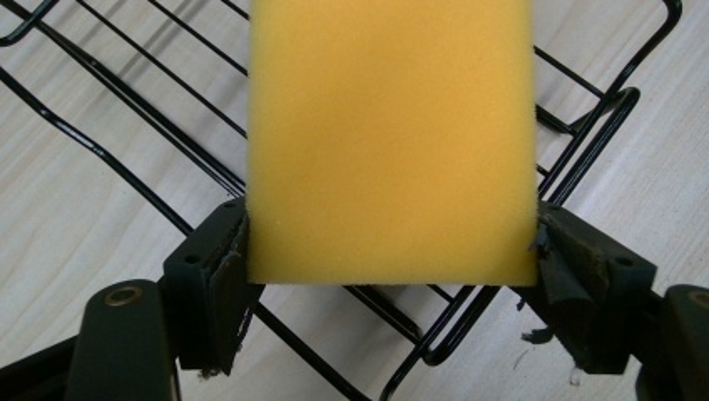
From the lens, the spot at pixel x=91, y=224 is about 17 centimeters away.
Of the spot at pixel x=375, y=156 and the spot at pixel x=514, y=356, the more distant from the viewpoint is the spot at pixel x=514, y=356.
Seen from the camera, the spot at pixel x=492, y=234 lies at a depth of 8 centimeters.
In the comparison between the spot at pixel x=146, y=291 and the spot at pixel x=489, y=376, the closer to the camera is the spot at pixel x=146, y=291.
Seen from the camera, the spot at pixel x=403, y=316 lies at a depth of 15 centimeters.
